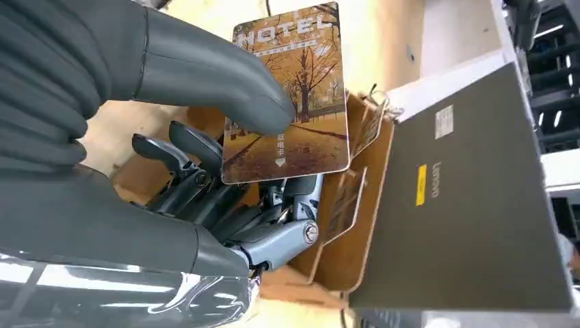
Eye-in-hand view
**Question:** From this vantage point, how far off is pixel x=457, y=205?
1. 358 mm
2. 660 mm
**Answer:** 1. 358 mm

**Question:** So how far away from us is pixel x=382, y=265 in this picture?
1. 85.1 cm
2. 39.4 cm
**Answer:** 2. 39.4 cm

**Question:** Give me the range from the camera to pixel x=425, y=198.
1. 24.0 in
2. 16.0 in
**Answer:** 2. 16.0 in

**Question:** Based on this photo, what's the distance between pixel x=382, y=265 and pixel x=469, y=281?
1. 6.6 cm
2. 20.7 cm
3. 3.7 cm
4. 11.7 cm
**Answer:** 4. 11.7 cm

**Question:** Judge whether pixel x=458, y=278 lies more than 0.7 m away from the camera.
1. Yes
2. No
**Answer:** 2. No

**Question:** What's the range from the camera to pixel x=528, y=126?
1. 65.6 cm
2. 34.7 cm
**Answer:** 2. 34.7 cm

